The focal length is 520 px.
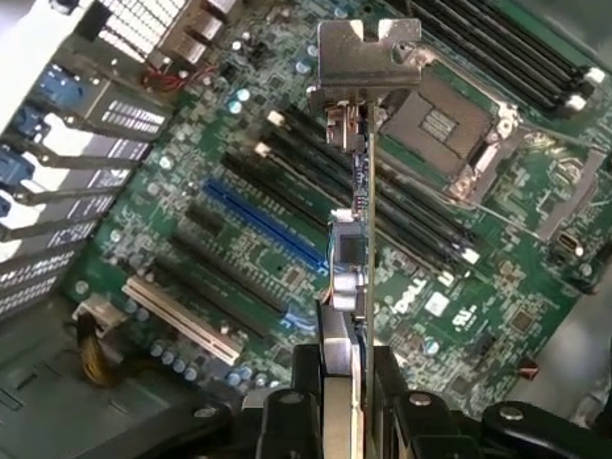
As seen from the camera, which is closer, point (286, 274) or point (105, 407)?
point (105, 407)

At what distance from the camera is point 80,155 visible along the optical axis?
0.813 ft

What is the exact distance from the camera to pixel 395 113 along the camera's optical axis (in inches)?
12.77

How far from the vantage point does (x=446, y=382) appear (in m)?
0.345

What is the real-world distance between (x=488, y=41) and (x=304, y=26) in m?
0.117

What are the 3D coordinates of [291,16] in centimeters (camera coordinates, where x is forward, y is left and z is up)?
(32.1, 0.9, 13.5)

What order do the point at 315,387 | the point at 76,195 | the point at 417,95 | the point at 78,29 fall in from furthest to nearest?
the point at 417,95
the point at 76,195
the point at 78,29
the point at 315,387

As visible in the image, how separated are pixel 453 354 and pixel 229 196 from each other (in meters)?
0.178

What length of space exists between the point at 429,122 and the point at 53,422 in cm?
26.7

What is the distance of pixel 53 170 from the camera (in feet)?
0.768

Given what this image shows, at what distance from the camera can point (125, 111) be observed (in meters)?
0.255

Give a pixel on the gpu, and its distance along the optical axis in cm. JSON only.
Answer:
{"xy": [349, 265], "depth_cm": 14.3}

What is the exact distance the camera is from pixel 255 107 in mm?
328

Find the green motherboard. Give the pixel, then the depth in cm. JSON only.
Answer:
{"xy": [516, 314], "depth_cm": 34.0}

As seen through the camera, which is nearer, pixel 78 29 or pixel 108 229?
pixel 78 29

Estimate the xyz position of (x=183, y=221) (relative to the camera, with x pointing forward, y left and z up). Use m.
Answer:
(0.337, 0.079, 0.005)

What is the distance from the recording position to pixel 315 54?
0.315 m

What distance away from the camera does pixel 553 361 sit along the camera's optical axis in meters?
0.354

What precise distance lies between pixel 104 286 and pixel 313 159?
161 mm
